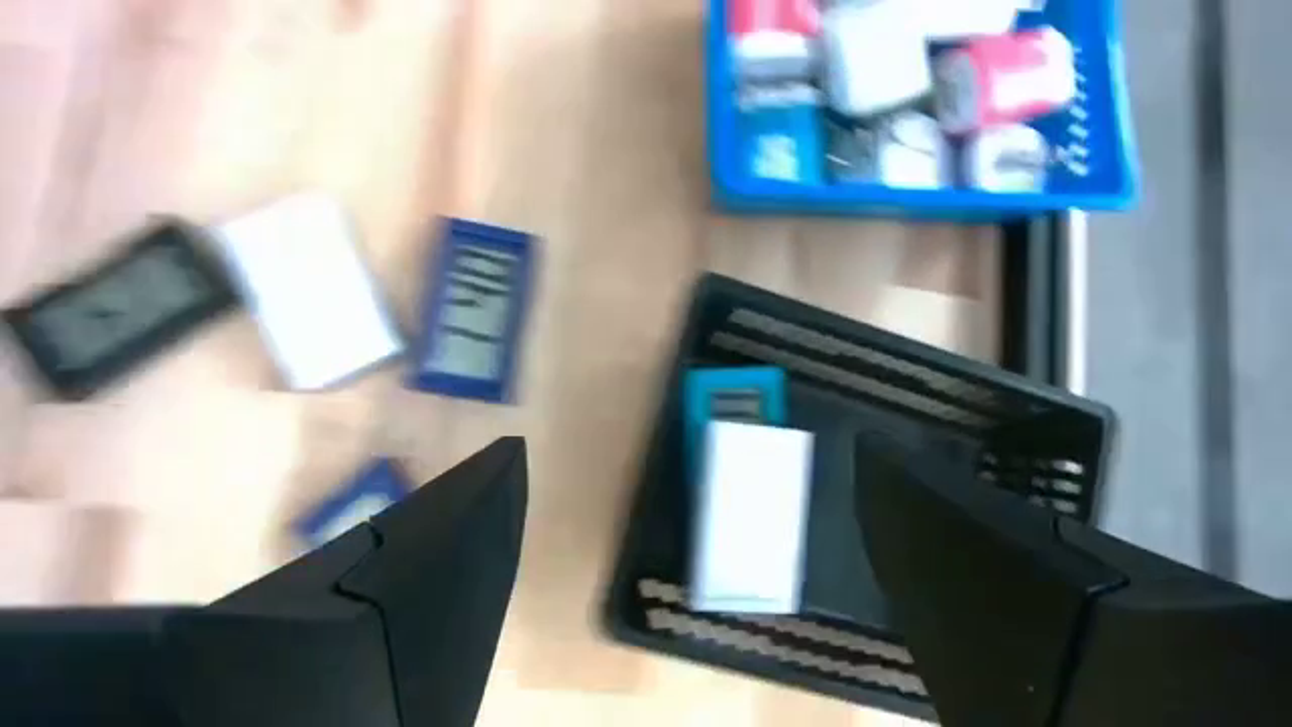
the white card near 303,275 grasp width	3.8 cm
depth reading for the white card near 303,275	22.0 cm
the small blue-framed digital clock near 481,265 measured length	6.0 cm
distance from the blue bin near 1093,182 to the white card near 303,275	27.9 cm
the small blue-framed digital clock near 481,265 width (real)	3.4 cm
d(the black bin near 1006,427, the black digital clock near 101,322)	32.0 cm
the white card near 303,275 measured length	6.5 cm
